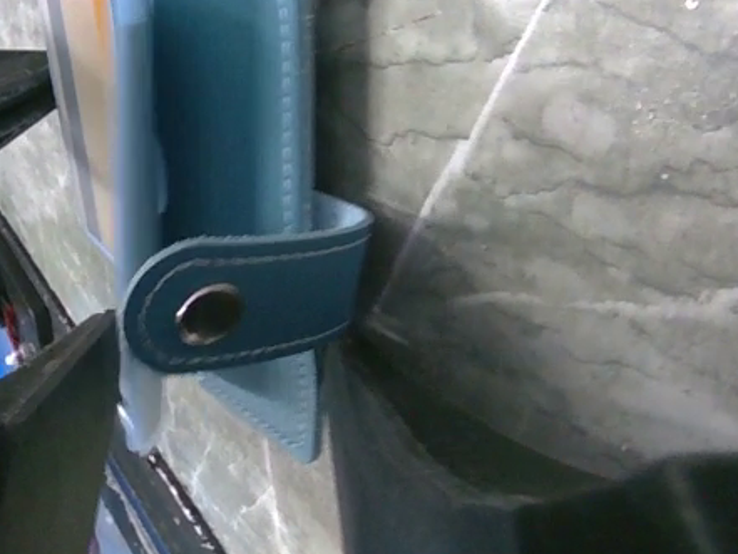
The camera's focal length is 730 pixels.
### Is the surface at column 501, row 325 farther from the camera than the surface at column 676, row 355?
yes

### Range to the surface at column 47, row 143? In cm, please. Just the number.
29.9

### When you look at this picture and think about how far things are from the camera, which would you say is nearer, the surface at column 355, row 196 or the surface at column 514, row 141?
surface at column 514, row 141

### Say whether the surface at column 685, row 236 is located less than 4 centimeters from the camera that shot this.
no

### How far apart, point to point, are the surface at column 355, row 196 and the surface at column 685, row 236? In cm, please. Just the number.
6.1

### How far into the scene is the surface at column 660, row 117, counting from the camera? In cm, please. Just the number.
8.6

